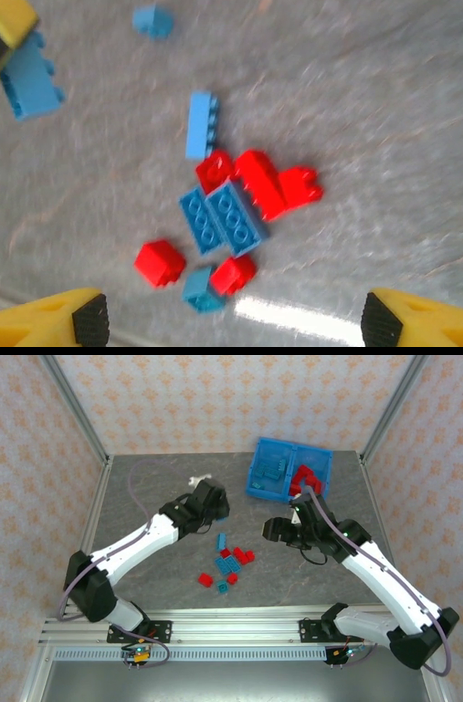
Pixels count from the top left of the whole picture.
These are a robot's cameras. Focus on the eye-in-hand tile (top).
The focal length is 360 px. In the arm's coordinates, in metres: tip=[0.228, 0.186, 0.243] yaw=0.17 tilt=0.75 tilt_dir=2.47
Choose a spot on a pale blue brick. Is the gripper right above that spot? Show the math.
Pale blue brick: at (29, 90)
Going straight down, the gripper lands at: (384, 231)
Gap right in the picture ≈ -0.142 m
Gap up in the picture ≈ 0.086 m
Picture right, in the arm's axes = (cos(yaw), sin(yaw)) = (cos(0.17), sin(0.17)) = (0.986, 0.169)
Picture up, in the arm's axes = (-sin(yaw), cos(yaw)) = (-0.169, 0.986)
Move = gap right × picture right + gap up × picture up = -0.142 × (0.986, 0.169) + 0.086 × (-0.169, 0.986) = (-0.155, 0.061) m
New position = tip + move = (0.228, 0.186) + (-0.155, 0.061) = (0.073, 0.247) m
Length of the move = √((-0.155)² + 0.061²) = 0.167 m
Lined up (within 0.02 m)? 0.167 ≥ 0.02, so no
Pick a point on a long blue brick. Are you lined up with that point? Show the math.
Long blue brick: at (202, 123)
Going straight down, the gripper lands at: (384, 231)
Gap right in the picture ≈ -0.153 m
Gap up in the picture ≈ 0.099 m
Picture right, in the arm's axes = (cos(yaw), sin(yaw)) = (cos(0.17), sin(0.17)) = (0.986, 0.169)
Picture up, in the arm's axes = (-sin(yaw), cos(yaw)) = (-0.169, 0.986)
Move = gap right × picture right + gap up × picture up = -0.153 × (0.986, 0.169) + 0.099 × (-0.169, 0.986) = (-0.168, 0.072) m
New position = tip + move = (0.228, 0.186) + (-0.168, 0.072) = (0.060, 0.258) m
Length of the move = √((-0.168)² + 0.072²) = 0.183 m
Lined up (within 0.02 m)? 0.183 ≥ 0.02, so no
